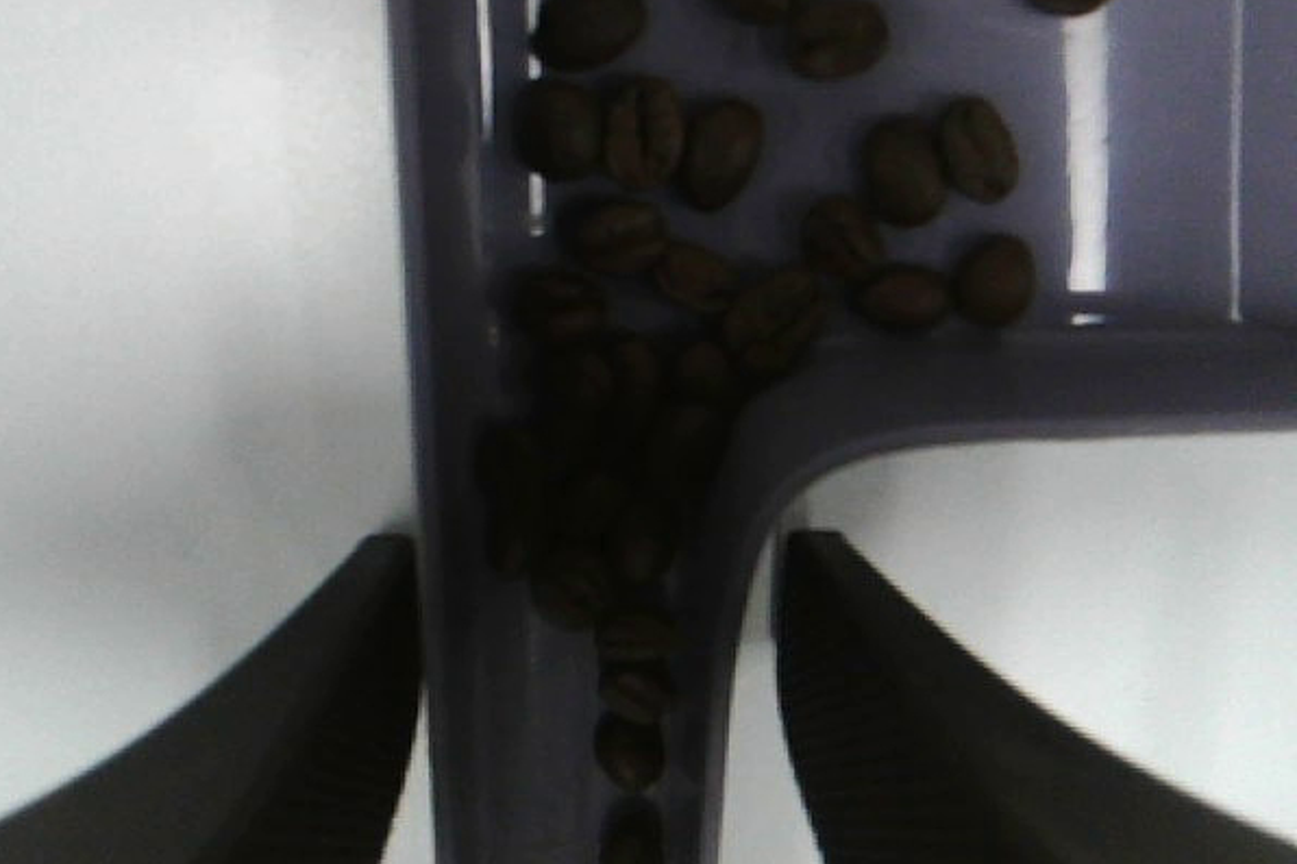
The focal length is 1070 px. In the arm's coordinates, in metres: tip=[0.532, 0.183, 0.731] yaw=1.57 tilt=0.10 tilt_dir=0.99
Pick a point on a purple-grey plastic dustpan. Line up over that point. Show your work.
Purple-grey plastic dustpan: pixel (1211, 116)
Where the gripper would land: (596, 611)
Error right in the image: about 0.063 m
Error up in the image: about 0.054 m
Image right, in the arm's axes = (cos(yaw), sin(yaw)) = (cos(1.57), sin(1.57)) = (0.001, 1.000)
Image up, in the arm's axes = (-sin(yaw), cos(yaw)) = (-1.000, 0.001)
Move = error right * image right + error up * image up = 0.063 * (0.001, 1.000) + 0.054 * (-1.000, 0.001) = (-0.054, 0.063) m
Goal = tip + move = (0.532, 0.183) + (-0.054, 0.063) = (0.478, 0.246) m
Length of the move = sqrt((-0.054)^2 + 0.063^2) = 0.083 m
Already lined up (within 0.02 m)? 0.083 >= 0.02, so no
